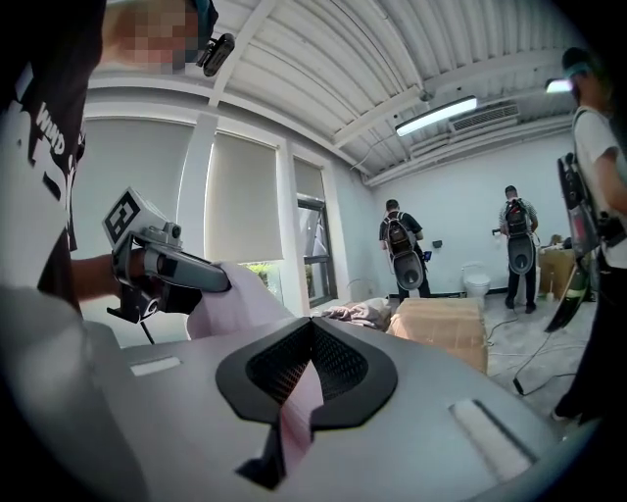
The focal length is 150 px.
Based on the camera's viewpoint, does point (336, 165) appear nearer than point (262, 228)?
No

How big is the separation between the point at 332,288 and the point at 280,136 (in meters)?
2.155

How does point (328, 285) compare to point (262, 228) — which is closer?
point (262, 228)

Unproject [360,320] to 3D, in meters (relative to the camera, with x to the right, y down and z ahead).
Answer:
(0.318, 0.517, 0.954)

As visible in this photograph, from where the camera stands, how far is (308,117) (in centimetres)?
156.2

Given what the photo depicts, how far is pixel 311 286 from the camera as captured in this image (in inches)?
81.87

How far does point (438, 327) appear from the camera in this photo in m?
0.599

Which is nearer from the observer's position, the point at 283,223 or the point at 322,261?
the point at 283,223

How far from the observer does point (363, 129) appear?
161.7 cm

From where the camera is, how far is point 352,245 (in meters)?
2.164

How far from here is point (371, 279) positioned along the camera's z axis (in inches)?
96.48

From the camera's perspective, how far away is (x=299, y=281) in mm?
1421

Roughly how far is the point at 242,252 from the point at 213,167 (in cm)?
86.6

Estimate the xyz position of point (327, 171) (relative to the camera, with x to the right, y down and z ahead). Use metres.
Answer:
(0.204, -1.190, 2.188)

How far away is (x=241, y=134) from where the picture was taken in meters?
1.324

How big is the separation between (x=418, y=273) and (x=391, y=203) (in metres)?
0.966

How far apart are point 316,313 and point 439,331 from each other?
4.119 ft
